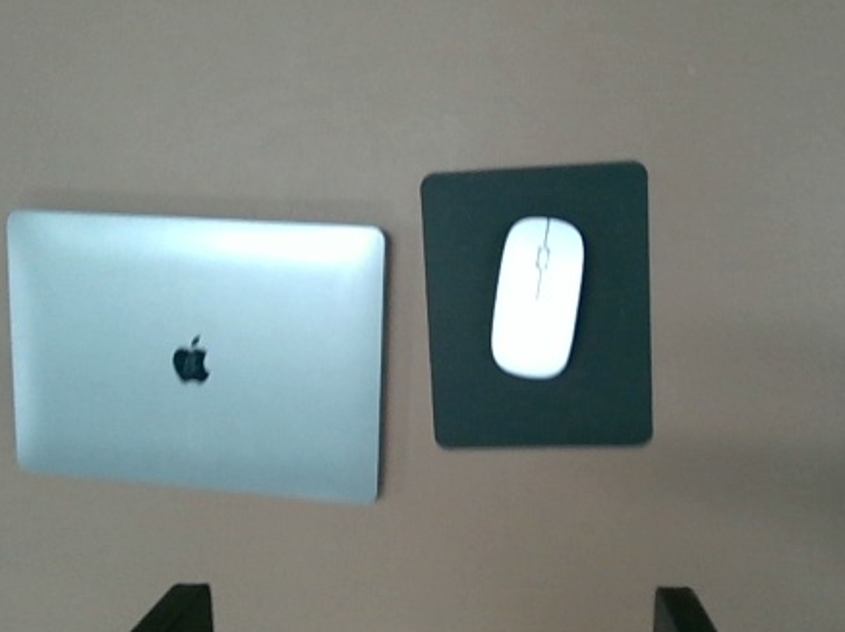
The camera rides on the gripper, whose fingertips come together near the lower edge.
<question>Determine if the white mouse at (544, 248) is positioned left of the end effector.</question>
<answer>no</answer>
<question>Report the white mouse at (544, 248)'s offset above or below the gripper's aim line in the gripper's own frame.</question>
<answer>up: 9.6 centimeters</answer>
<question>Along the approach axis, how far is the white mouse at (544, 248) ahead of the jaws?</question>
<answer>37.5 centimeters</answer>
